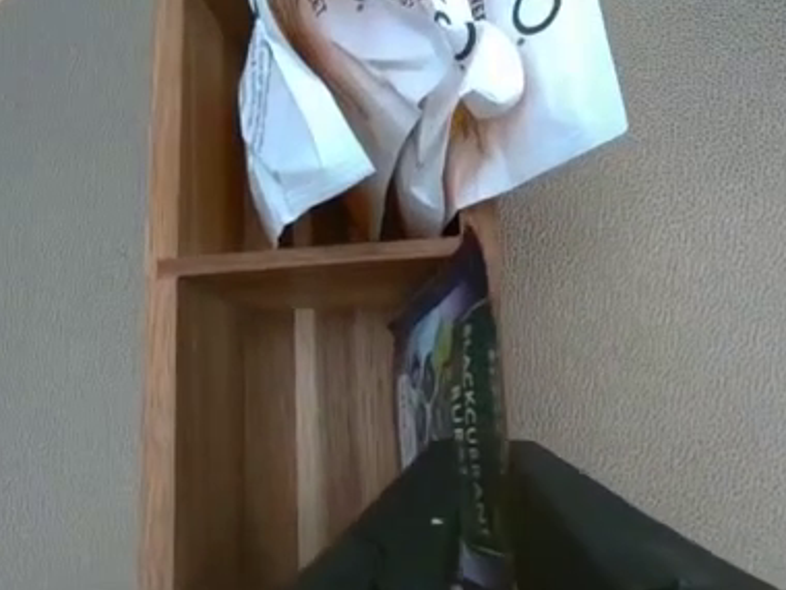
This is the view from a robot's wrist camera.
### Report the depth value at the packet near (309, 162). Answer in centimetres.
12.5cm, roughly.

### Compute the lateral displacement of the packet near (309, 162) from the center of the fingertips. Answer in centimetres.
Roughly 3.2cm left.

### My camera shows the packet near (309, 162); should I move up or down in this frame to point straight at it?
Go up to aim at the packet near (309, 162).

